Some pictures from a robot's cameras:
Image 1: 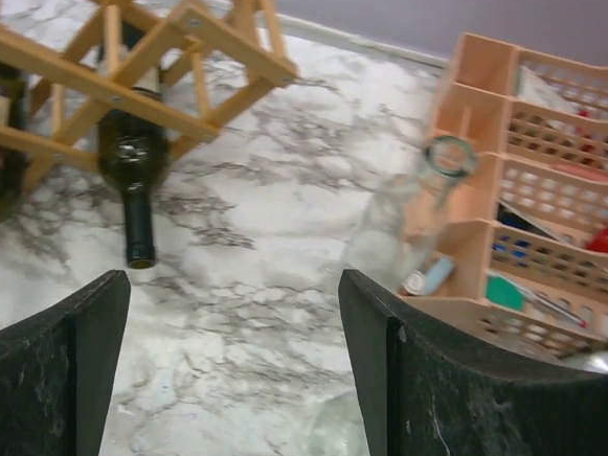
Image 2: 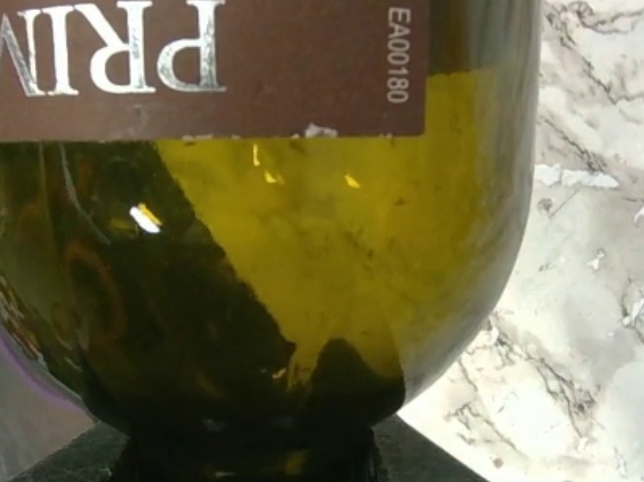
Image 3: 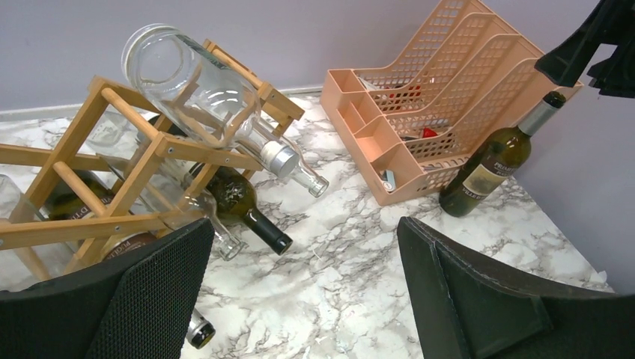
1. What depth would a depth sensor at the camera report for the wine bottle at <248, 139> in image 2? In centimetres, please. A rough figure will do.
6 cm
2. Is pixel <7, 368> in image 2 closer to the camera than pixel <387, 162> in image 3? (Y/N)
Y
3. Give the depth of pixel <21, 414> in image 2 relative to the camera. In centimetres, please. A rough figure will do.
43 cm
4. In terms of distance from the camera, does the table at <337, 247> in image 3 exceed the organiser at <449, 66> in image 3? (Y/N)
N
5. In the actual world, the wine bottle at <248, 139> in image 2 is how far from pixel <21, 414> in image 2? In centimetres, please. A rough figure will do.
43 cm
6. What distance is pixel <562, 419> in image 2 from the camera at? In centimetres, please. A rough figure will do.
28 cm
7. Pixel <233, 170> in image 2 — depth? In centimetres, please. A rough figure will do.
6 cm
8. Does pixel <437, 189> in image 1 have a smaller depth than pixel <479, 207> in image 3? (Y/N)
Y
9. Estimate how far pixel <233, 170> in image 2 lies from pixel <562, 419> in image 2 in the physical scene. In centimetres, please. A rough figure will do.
26 cm
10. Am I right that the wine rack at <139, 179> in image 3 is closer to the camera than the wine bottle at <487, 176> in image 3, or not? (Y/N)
Y
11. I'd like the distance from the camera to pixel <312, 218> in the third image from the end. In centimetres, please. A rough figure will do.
53 cm
